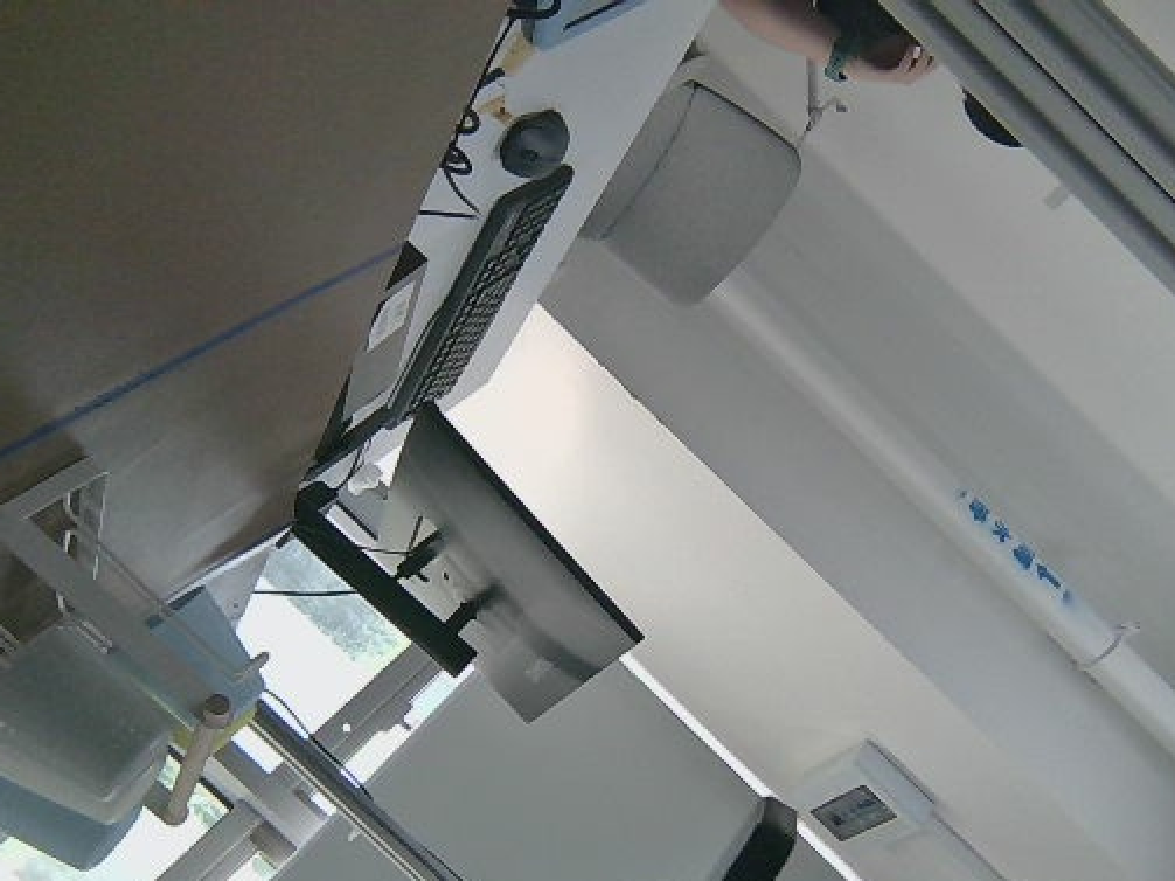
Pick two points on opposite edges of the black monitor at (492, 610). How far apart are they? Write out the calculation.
Actual size ≈ 31.1 cm
Opposite edges: (388, 495), (569, 694)
Size in the image = √((569 − 388)² + (694 − 495)²) = 269 px
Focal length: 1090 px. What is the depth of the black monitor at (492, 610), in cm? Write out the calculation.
Depth = focal length × actual size / size in the image = 1090 × 31.1 / 269 = 126.0 cm
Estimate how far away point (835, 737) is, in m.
2.770
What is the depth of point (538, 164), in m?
1.126
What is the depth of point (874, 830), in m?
2.797
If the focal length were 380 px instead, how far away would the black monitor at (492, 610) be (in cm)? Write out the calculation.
Depth = focal length × actual size / size in the image = 380 × 31.1 / 269 = 43.9 cm
